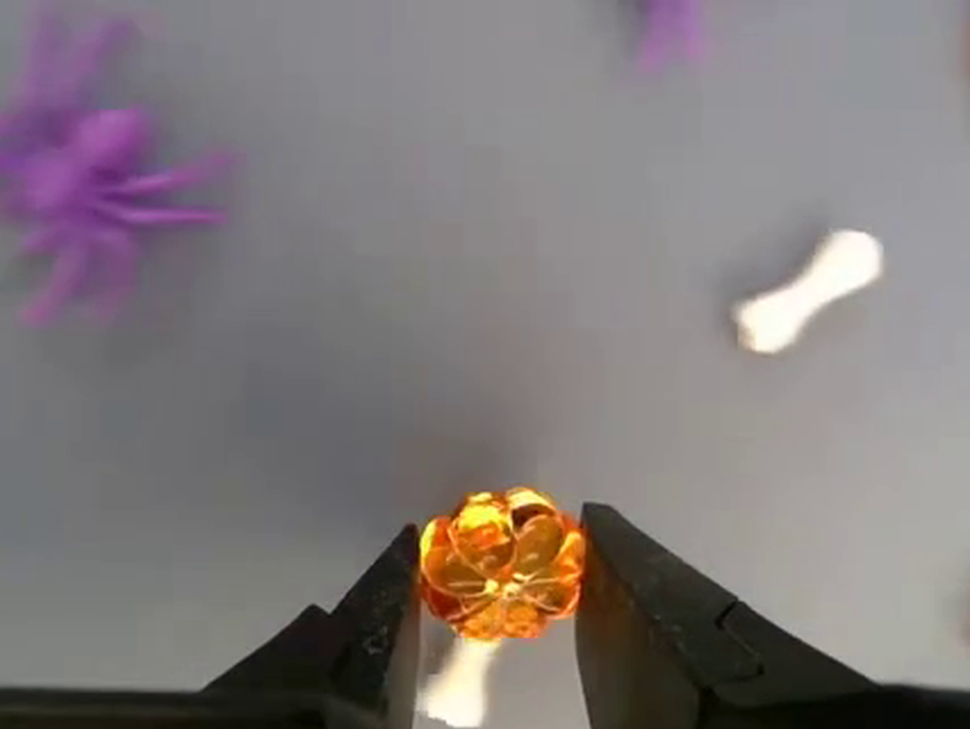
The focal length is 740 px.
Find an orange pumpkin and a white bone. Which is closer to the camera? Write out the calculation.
Orange pumpkin: at (504, 566), depth ~ 9.7 cm
White bone: at (456, 682), depth ~ 12.0 cm
Depths: 9.7 < 12.0
Closer: orange pumpkin
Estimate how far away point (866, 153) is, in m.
0.122
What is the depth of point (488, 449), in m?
0.116
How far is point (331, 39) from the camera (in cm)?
9.2
